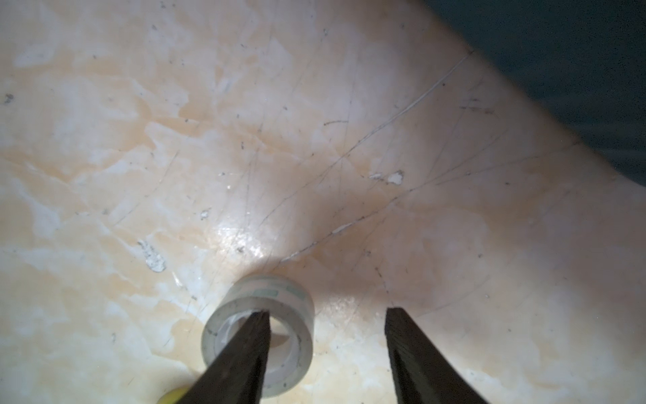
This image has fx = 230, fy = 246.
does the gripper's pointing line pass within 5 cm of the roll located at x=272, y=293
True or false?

True

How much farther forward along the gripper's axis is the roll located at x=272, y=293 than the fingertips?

About 0.7 cm.

